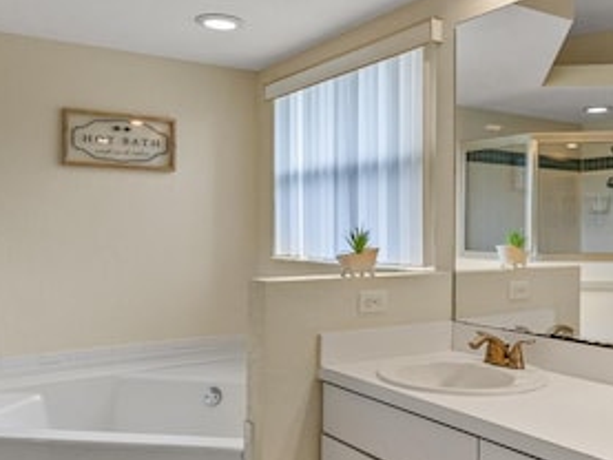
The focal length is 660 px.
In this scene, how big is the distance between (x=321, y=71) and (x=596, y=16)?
1423 mm

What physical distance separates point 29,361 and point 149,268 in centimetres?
68

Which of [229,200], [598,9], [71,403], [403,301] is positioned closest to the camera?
[598,9]

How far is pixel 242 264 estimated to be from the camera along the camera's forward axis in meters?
3.70

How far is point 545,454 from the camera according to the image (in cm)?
130

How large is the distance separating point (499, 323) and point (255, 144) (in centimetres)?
194

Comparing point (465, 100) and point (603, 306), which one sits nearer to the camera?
point (603, 306)

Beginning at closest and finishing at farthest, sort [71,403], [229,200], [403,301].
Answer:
[403,301] → [71,403] → [229,200]

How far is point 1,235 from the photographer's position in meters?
3.11

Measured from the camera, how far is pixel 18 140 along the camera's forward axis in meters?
3.13

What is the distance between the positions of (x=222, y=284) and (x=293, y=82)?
1143 millimetres

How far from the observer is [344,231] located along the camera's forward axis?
3.03m

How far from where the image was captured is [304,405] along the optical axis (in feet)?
6.80

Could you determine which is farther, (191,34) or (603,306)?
(191,34)

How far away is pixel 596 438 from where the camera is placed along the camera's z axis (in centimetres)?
130

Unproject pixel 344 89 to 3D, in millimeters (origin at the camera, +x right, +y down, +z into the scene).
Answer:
(180, -629, 2987)

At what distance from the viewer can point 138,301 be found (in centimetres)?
342

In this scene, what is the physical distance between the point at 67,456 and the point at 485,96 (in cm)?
183

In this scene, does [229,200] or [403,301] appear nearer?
[403,301]

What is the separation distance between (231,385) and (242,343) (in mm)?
602

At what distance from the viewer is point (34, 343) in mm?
3175

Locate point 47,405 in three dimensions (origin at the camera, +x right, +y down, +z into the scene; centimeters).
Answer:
(-108, 75, 295)

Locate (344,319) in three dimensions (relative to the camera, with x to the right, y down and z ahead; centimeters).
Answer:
(13, 29, 213)
